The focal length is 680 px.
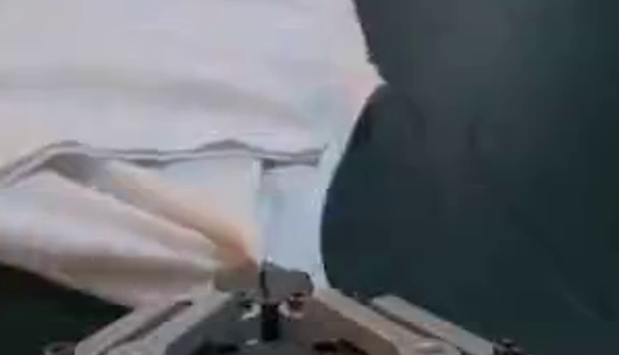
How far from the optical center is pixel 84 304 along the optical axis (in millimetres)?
238

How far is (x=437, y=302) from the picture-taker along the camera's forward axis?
26.2 cm

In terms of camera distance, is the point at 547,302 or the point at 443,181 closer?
the point at 547,302

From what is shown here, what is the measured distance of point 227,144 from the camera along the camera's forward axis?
0.996ft

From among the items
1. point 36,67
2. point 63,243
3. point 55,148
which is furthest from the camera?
point 36,67

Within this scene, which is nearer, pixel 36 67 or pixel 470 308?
pixel 470 308

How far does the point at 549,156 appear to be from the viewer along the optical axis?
34.3 cm

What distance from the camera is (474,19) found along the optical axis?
459mm

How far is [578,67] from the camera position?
0.418m

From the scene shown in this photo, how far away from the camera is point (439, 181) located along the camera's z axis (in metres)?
0.319

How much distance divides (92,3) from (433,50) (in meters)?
0.218

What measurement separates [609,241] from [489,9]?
0.738 ft

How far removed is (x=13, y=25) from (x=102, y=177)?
0.536 ft

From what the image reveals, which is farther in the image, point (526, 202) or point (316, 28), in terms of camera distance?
point (316, 28)

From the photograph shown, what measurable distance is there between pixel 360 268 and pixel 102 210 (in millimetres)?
102

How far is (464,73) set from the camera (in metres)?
0.399

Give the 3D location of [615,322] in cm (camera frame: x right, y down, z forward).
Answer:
(11.0, 5.2, 26.5)

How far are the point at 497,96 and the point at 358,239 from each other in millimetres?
148

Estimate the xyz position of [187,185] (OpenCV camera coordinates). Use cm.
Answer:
(-5.1, 0.3, 27.7)

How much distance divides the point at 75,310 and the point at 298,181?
0.109 m

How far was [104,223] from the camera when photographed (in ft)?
0.809

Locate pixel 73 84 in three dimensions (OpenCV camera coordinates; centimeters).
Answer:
(-12.3, -4.8, 33.9)

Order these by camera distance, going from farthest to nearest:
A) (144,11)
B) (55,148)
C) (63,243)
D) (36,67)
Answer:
1. (144,11)
2. (36,67)
3. (55,148)
4. (63,243)
